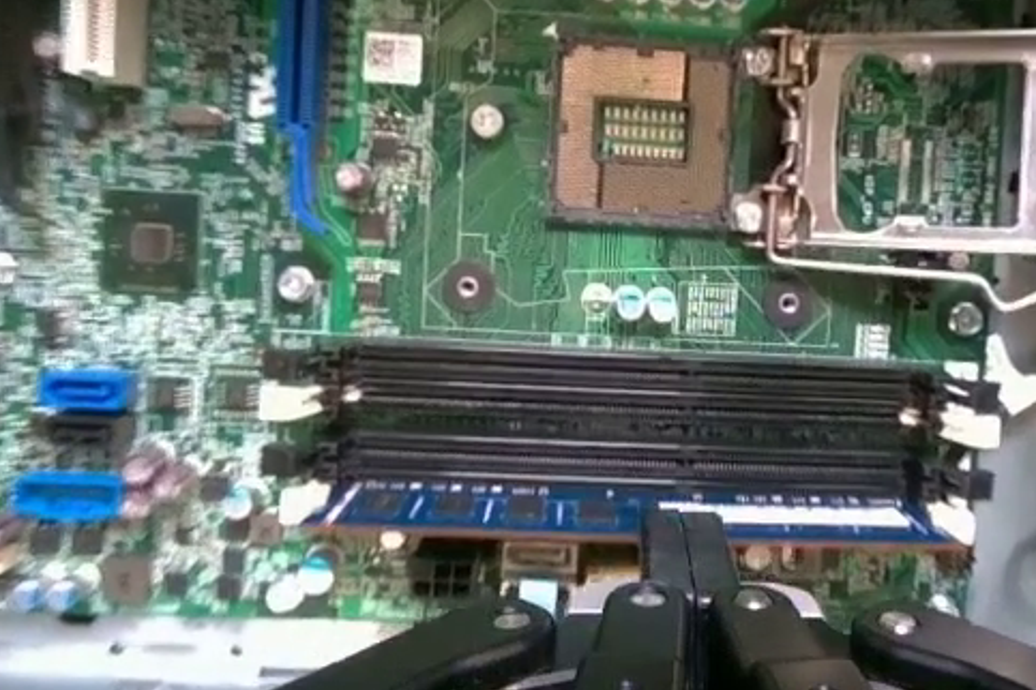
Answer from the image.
1. Calling sorted(objects, key=lambda o: o.y) on pixel coordinates with y pointing down, which is first, the open processor socket at column 631, row 136 or the ram at column 580, row 506?
the open processor socket
2. Turn the image a quarter turn counterclockwise. Which of the open processor socket at column 631, row 136 or the ram at column 580, row 506 would then be further left?
the open processor socket
